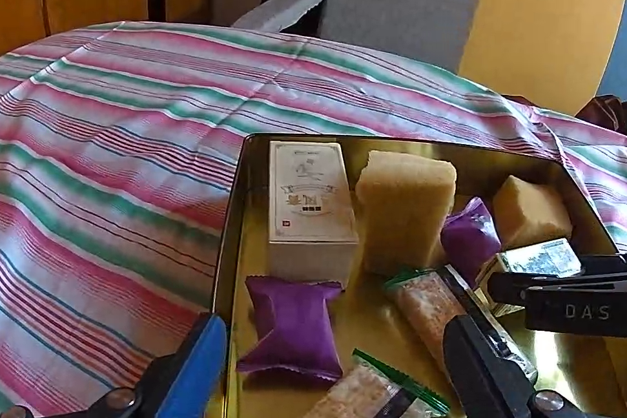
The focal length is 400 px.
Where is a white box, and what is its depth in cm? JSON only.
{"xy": [312, 229], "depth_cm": 22.7}
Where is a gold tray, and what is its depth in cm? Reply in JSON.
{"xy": [244, 415], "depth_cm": 19.1}
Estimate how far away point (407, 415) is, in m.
0.174
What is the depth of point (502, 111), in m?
0.453
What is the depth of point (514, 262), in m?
0.229
